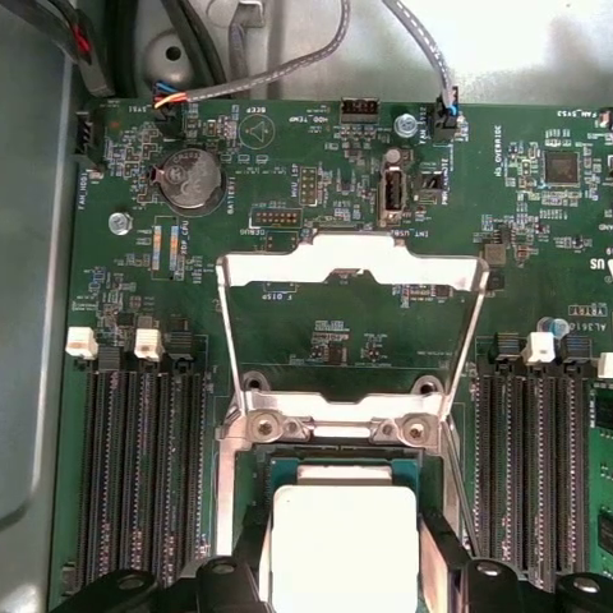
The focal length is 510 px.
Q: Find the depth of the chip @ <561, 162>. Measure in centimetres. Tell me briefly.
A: Roughly 16.7 cm.
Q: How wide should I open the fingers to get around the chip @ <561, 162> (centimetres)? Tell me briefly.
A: 1.1 cm wide.
